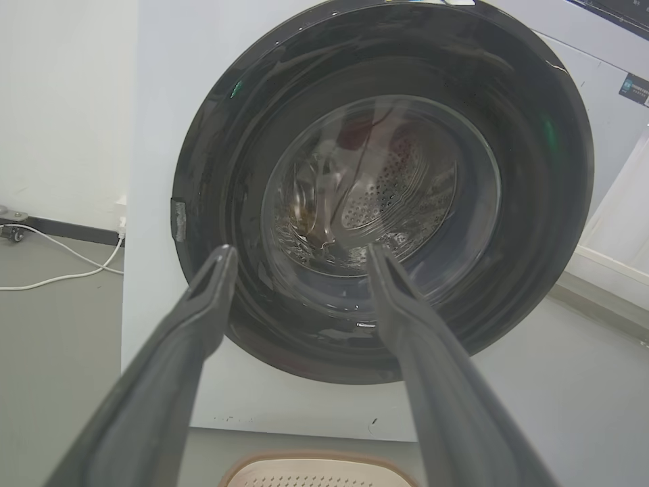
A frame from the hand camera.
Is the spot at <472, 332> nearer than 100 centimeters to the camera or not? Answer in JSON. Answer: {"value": true}
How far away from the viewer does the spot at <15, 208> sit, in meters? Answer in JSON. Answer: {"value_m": 0.941}
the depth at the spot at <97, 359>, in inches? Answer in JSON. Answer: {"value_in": 26.6}
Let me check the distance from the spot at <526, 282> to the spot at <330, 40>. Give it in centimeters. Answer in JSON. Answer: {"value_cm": 38.7}
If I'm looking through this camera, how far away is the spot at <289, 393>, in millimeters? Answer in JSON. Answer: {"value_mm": 585}
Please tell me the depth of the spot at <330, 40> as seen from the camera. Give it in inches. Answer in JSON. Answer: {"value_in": 12.3}
